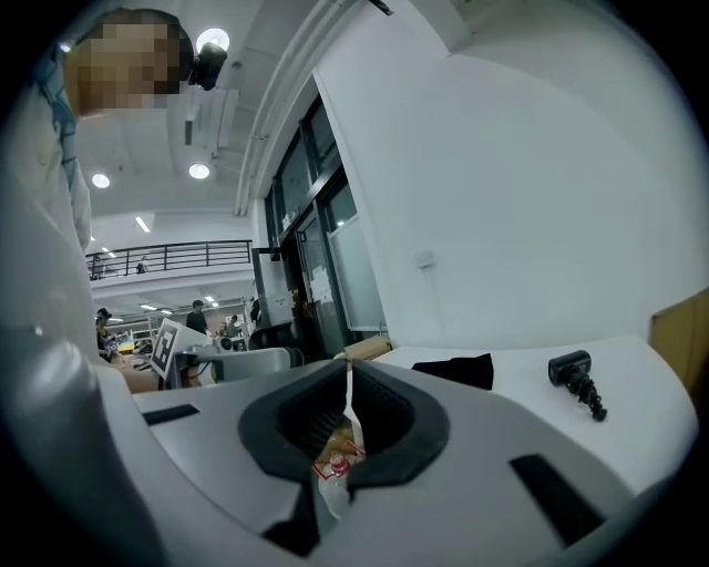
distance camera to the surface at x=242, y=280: 183.5 inches
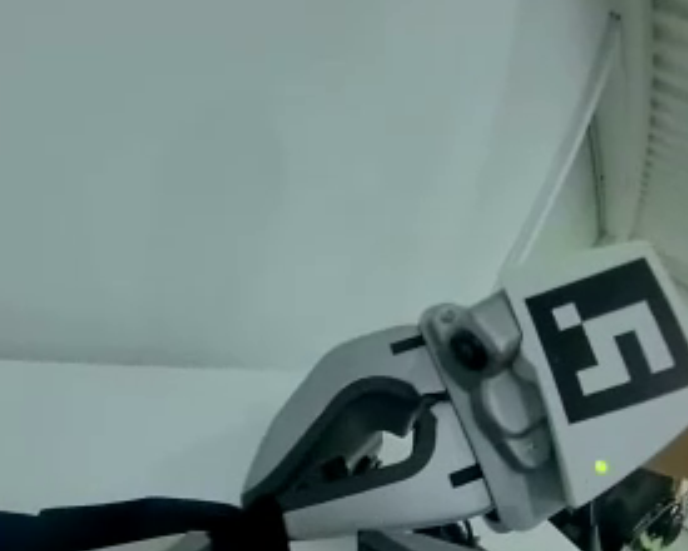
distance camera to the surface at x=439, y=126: 33.9 inches
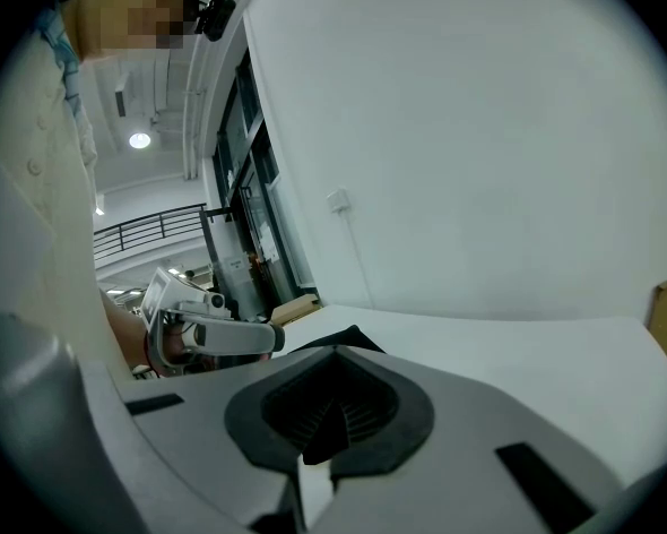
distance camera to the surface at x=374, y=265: 28.0 inches
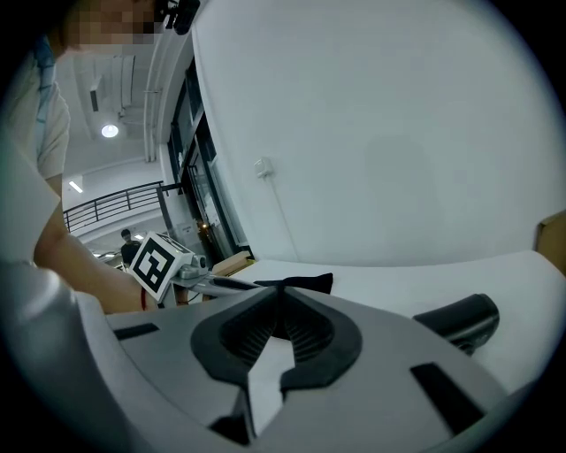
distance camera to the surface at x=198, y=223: 116.1 inches
